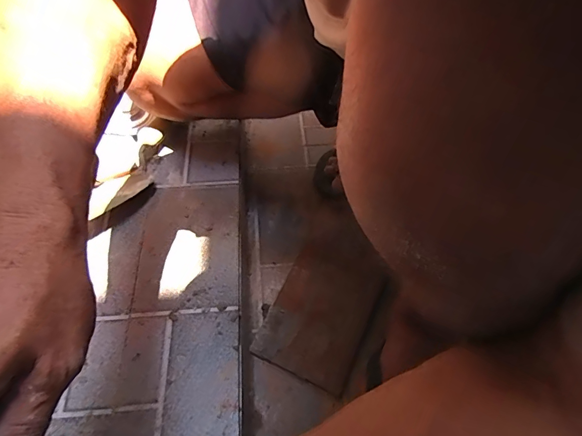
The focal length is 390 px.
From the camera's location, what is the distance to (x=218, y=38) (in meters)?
0.471

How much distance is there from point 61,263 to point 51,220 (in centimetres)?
2.2

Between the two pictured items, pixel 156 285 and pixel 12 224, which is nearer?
pixel 12 224

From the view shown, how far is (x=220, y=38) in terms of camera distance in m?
0.470

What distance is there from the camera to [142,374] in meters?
0.423

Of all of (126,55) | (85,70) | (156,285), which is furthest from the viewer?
(156,285)

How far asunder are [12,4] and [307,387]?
45.8 cm

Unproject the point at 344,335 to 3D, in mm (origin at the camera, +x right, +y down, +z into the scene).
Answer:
(70, 155, 519)

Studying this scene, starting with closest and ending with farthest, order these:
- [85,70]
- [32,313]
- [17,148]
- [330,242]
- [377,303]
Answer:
[32,313] → [17,148] → [85,70] → [377,303] → [330,242]

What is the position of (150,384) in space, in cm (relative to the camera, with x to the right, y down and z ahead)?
(-14.8, 17.6, 41.7)

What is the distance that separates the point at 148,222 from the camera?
54.6cm

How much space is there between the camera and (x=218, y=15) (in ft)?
1.528

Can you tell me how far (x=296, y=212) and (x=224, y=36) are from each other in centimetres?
28.8

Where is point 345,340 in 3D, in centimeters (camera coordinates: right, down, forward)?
(7.1, 16.0, 51.5)

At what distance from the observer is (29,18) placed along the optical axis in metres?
0.228

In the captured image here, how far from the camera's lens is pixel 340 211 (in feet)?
2.048

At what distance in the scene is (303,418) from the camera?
467 millimetres

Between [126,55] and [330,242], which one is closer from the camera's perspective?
[126,55]

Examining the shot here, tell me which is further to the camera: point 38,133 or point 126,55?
point 126,55

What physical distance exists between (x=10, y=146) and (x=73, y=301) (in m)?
0.088

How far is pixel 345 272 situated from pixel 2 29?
457 millimetres

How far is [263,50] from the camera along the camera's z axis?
463 mm

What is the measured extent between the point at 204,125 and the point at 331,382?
437 millimetres
